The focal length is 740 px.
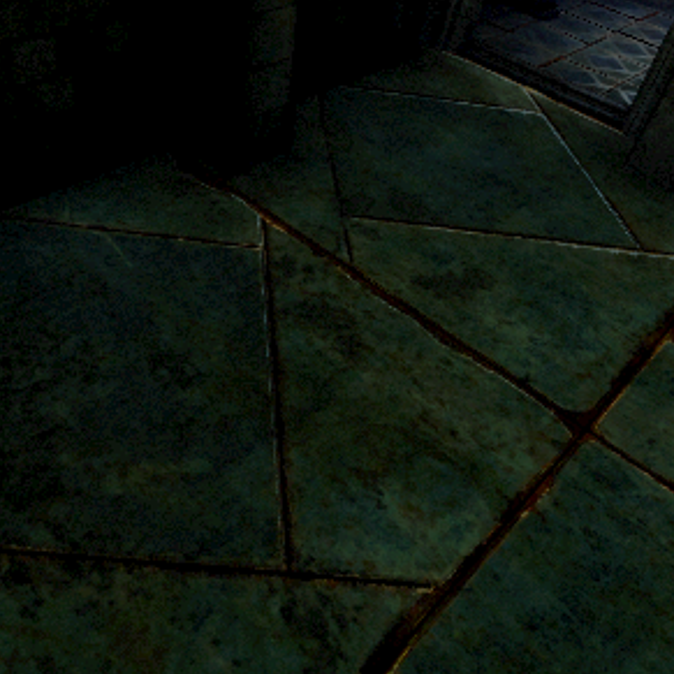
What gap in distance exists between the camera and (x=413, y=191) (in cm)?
606

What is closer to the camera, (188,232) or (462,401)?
(462,401)

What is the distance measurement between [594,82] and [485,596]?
7198 mm

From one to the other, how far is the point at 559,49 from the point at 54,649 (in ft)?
30.0

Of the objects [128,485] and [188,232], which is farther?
[188,232]

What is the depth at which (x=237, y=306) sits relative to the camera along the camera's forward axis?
15.2ft

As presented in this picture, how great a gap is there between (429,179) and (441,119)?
1.16m

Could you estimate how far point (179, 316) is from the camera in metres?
4.46

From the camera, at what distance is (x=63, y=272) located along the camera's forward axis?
4518mm

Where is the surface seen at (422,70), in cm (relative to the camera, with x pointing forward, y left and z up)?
(785, -86, 284)

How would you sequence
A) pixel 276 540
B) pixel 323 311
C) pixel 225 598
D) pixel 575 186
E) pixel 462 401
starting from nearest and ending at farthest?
1. pixel 225 598
2. pixel 276 540
3. pixel 462 401
4. pixel 323 311
5. pixel 575 186

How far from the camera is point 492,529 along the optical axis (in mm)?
3872

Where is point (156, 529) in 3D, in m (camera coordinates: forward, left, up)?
(3.44, 0.86, -0.89)

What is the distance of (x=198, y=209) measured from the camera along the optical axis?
17.3 feet

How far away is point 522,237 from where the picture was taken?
5.88 metres

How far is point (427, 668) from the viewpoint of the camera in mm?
3290

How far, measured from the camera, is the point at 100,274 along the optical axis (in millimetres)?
4579

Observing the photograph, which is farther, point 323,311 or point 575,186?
point 575,186

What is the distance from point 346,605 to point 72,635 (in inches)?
46.6

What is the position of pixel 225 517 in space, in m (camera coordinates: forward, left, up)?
(3.56, 0.56, -0.86)

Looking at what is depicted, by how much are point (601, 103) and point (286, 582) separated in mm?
6560

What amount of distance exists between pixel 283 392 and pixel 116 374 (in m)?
0.94

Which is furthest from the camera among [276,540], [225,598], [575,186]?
[575,186]
